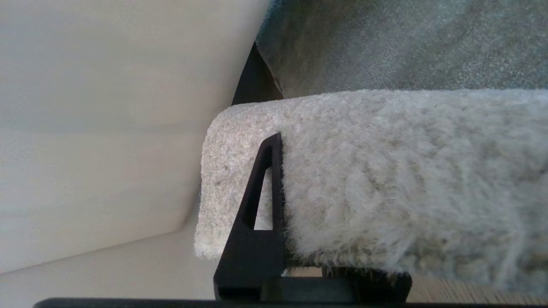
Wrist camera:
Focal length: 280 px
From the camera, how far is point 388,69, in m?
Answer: 0.299 m
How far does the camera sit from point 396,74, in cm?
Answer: 29.2 cm
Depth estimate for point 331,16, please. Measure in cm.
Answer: 36.2 cm
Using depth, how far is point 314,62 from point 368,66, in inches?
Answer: 4.0 in
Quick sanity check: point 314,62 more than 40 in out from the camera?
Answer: no
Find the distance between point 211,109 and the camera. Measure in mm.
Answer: 282 mm
